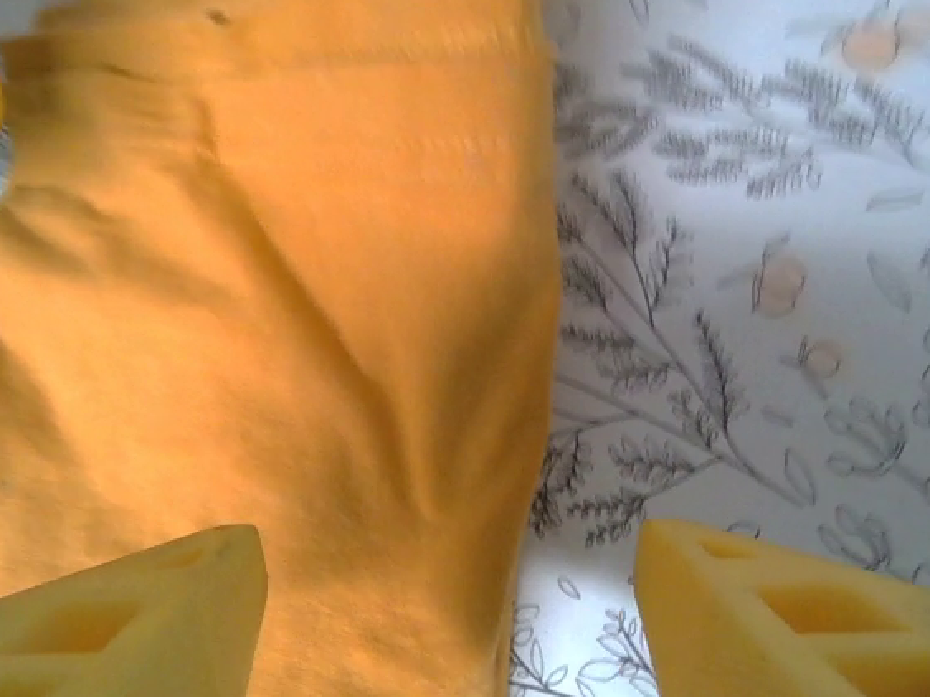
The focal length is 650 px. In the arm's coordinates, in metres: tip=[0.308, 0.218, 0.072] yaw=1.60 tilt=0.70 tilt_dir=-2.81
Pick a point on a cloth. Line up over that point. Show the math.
Cloth: at (260, 212)
Going straight down, the gripper lands at: (497, 522)
Offset right in the image ≈ -0.053 m
Offset up in the image ≈ 0.071 m
Image right, in the arm's axes = (cos(yaw), sin(yaw)) = (cos(1.60), sin(1.60)) = (-0.029, 1.000)
Image up, in the arm's axes = (-sin(yaw), cos(yaw)) = (-1.000, -0.029)
Move = offset right * image right + offset up * image up = -0.053 * (-0.029, 1.000) + 0.071 * (-1.000, -0.029) = (-0.069, -0.055) m
Target = tip + move = (0.308, 0.218) + (-0.069, -0.055) = (0.239, 0.163) m
Length of the move = sqrt((-0.069)^2 + (-0.055)^2) = 0.088 m
Lined up already (within 0.02 m)? 0.088 >= 0.02, so no
